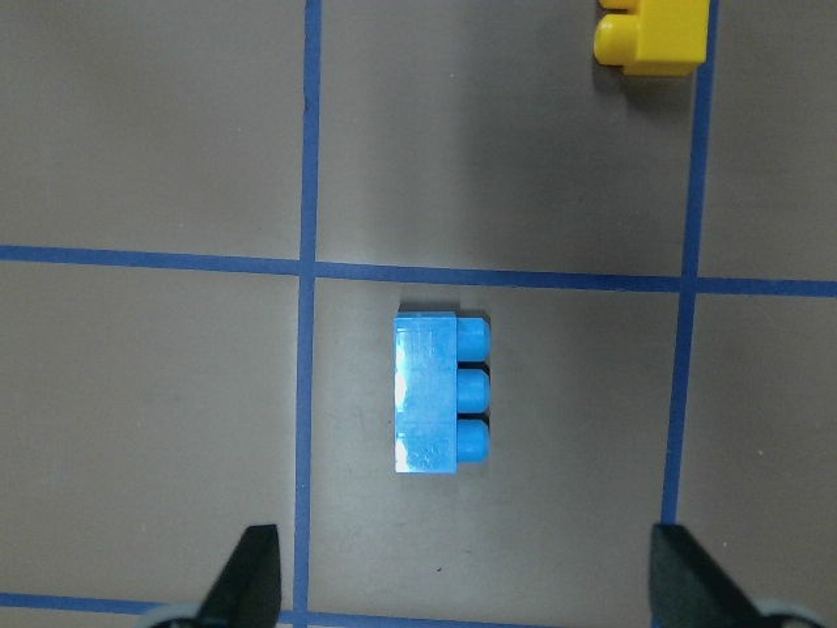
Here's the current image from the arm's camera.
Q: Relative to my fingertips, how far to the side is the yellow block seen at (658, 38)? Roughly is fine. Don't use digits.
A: Right: one hundred seventeen millimetres.
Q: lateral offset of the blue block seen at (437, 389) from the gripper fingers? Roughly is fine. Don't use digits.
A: Left: five millimetres.
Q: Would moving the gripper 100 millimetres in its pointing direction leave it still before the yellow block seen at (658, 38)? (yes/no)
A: Yes.
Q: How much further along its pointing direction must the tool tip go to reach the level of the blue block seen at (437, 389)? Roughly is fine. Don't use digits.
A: Two hundred one millimetres.
